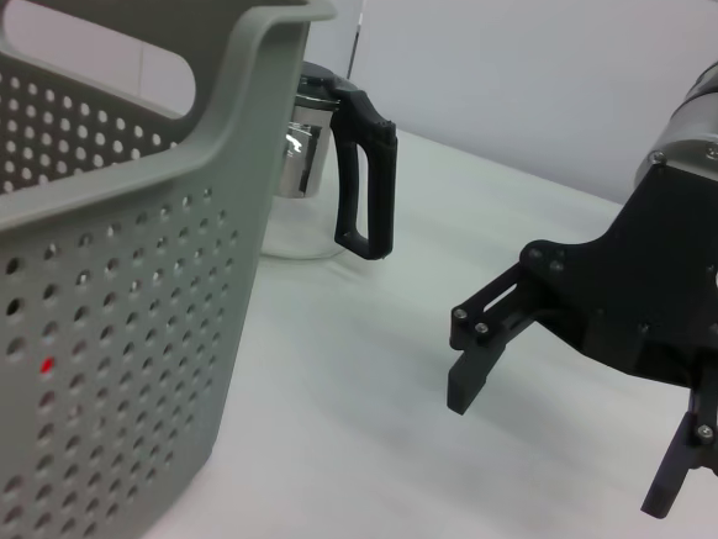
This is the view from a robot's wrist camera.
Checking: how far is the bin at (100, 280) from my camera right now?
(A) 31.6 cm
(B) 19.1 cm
B
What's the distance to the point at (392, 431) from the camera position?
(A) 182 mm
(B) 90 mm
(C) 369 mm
C
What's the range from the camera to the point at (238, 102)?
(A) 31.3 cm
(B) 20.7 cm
B
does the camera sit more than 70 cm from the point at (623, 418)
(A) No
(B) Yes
A
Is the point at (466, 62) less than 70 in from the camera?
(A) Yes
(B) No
A
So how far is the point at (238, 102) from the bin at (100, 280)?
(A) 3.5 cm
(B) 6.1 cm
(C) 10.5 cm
B
